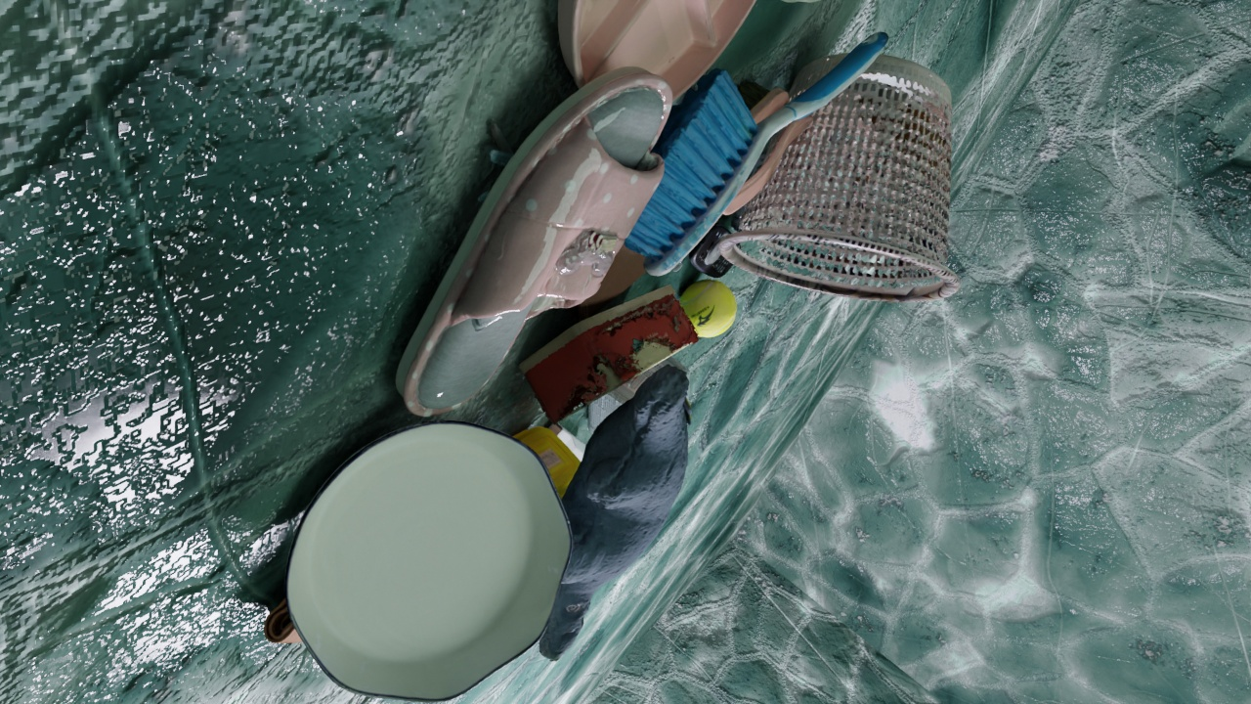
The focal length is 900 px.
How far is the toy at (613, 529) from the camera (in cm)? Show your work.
Edges: (674, 365), (551, 660)
Physical size ≈ 27.6 cm
Apparent size = sqrt((674 - 551)^2 + (660 - 365)^2) = 320 px
Depth = focal length * physical size / apparent size = 900 * 27.6 / 320 = 77.6 cm
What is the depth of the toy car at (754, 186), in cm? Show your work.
Edges: (781, 144), (730, 217)
Physical size ≈ 9.6 cm
Apparent size = sqrt((781 - 730)^2 + (217 - 144)^2) = 89 px
Depth = focal length * physical size / apparent size = 900 * 9.6 / 89 = 97.1 cm
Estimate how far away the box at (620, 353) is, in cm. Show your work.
Edges: (533, 392), (682, 307)
Physical size ≈ 15.2 cm
Apparent size = sqrt((682 - 533)^2 + (392 - 307)^2) = 172 px
Depth = focal length * physical size / apparent size = 900 * 15.2 / 172 = 79.5 cm
